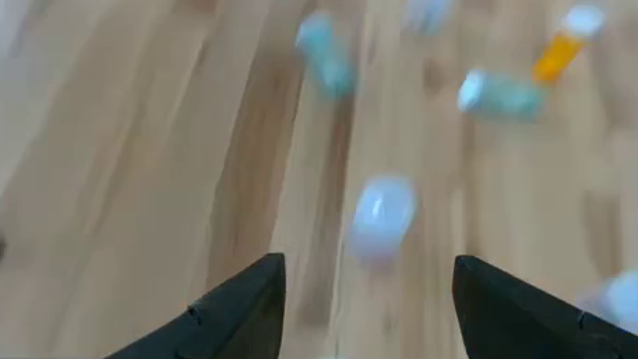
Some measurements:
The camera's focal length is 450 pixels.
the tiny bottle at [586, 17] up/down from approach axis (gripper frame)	0.072 m up.
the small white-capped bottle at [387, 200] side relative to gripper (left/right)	Right.
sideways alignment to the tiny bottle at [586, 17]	0.188 m to the right.
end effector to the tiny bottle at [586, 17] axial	0.286 m.
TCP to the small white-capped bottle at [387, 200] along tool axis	0.141 m.
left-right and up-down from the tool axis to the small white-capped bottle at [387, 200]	0.018 m to the right, 0.032 m down.
